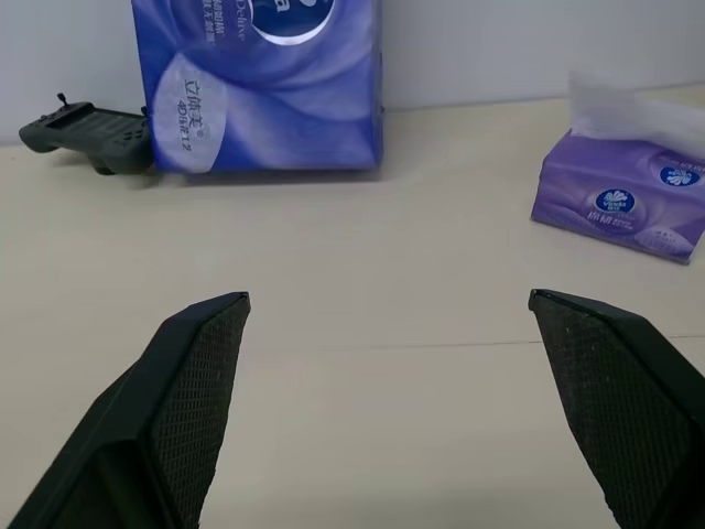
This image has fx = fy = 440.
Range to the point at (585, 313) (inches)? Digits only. 3.2
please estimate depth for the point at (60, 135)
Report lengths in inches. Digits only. 19.8
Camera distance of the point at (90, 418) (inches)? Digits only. 2.4
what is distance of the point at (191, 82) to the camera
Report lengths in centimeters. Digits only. 43.1
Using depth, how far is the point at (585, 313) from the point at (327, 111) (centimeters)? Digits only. 38.0
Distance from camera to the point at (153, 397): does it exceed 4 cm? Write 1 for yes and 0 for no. 1
